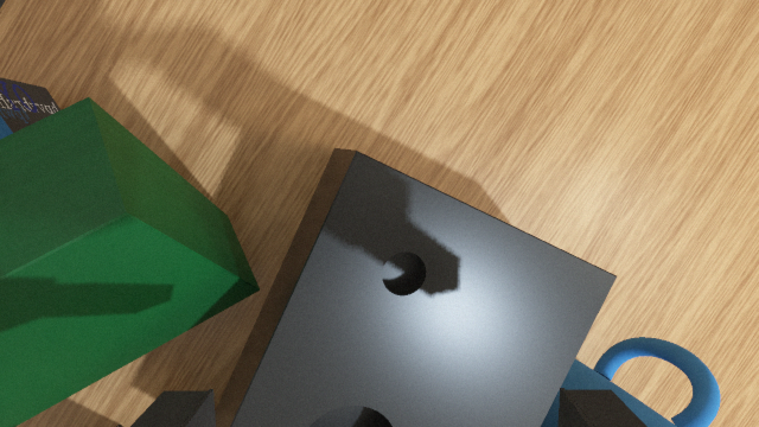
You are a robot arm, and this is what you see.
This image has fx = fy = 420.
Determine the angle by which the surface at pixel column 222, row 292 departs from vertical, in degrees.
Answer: 36 degrees
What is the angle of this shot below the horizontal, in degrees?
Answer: 75 degrees
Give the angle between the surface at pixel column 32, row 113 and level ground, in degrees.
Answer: 90 degrees
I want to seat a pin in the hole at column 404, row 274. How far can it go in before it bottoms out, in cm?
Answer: 0.8cm
